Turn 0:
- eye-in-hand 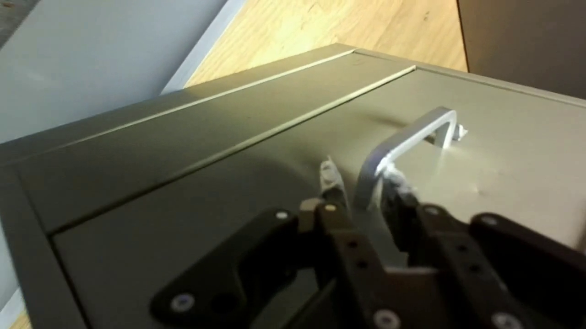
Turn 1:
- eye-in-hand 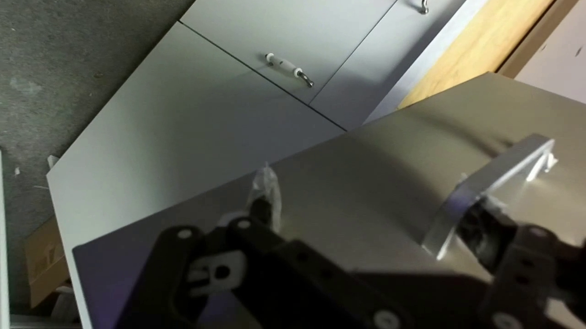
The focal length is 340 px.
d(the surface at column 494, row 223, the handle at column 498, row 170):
4 centimeters.
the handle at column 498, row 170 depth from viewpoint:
16 centimeters.
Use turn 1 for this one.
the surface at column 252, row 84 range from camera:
63 centimeters.
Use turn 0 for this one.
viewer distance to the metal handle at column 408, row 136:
18 centimeters.
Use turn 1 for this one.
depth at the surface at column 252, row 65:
65 centimeters.
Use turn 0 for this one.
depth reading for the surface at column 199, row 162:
21 centimeters.
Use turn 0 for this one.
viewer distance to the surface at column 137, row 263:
14 centimeters.
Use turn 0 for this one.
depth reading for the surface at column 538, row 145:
22 centimeters.
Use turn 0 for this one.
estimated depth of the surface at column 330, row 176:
16 centimeters.
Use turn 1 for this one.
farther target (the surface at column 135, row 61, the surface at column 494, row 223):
The surface at column 135, row 61.
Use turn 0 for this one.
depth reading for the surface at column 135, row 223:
16 centimeters.
